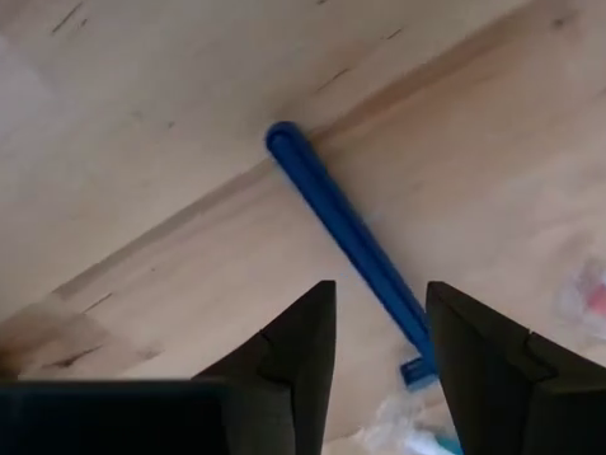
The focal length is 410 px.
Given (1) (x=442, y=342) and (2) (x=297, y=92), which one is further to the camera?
(2) (x=297, y=92)

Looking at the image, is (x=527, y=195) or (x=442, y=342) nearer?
(x=442, y=342)

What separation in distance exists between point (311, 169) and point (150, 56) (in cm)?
5.2

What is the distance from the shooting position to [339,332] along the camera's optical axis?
0.164 metres

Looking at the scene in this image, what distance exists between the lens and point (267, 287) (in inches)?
6.05

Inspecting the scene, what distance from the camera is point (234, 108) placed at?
11.9 cm

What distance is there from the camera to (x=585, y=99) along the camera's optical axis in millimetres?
108

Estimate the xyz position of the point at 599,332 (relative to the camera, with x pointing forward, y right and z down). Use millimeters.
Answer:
(154, 120, 43)

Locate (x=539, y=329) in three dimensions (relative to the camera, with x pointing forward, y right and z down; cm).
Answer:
(15.5, 9.5, 4.1)

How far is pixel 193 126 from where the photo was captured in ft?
0.403

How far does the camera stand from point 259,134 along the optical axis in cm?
12.2

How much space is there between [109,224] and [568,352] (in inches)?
5.36

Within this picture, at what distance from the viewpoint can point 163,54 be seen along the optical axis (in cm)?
11.3

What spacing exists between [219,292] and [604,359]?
0.163 m

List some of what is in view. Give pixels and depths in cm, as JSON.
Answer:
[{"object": "blue razor", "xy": [346, 243], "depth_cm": 13.2}]

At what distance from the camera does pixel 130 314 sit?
0.166m

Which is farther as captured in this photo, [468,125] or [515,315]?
[515,315]

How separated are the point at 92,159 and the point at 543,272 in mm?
155
